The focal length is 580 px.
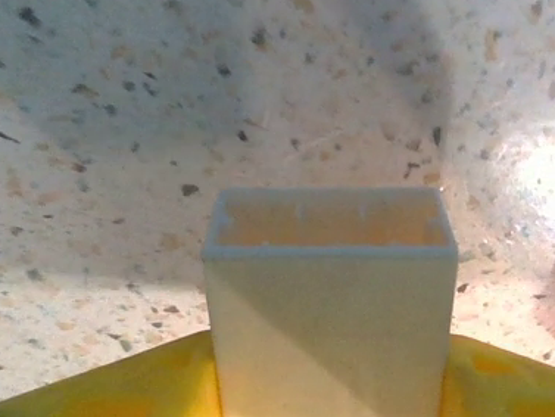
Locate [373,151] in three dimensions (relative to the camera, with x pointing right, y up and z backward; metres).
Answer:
(0.016, 0.009, -0.092)

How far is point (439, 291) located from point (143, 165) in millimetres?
52

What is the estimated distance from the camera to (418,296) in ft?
0.242

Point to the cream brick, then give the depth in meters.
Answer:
(331, 317), 0.076 meters

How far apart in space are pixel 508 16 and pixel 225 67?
4.3 cm

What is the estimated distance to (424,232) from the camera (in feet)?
0.252

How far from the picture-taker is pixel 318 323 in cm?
7.7

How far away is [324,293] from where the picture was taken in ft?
0.244

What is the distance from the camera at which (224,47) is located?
8.5 centimetres

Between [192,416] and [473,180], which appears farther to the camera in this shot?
[473,180]

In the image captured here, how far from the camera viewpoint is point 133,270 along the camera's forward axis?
10.8 cm

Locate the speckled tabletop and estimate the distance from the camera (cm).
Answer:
(74,24), 8.5 cm

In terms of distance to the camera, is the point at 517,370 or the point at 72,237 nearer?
the point at 517,370

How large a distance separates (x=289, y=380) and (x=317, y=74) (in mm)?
44

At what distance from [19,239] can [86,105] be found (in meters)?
0.030

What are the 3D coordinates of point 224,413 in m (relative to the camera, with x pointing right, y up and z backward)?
(-0.007, -0.029, -0.086)

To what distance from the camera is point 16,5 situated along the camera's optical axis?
0.084 metres

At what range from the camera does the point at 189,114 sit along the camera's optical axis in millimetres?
91
